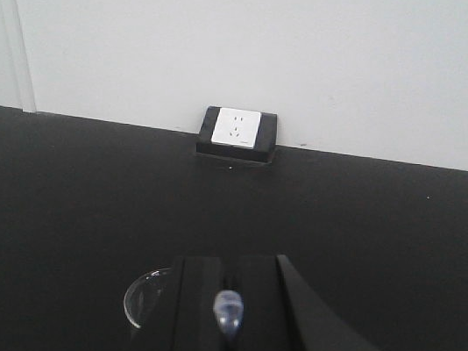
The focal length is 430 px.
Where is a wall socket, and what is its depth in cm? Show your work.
Pixel: (236, 127)
Endpoints: (215, 125), (258, 130)
Size in the image = √((258 − 215)² + (130 − 125)²) = 43 px
Actual size ≈ 8.4 cm
Distance = focal length × actual size ÷ size in the image = 430 × 8.4 ÷ 43 = 84.0 cm
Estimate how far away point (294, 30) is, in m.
0.776
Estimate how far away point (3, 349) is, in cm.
43.8
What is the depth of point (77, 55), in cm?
90.5
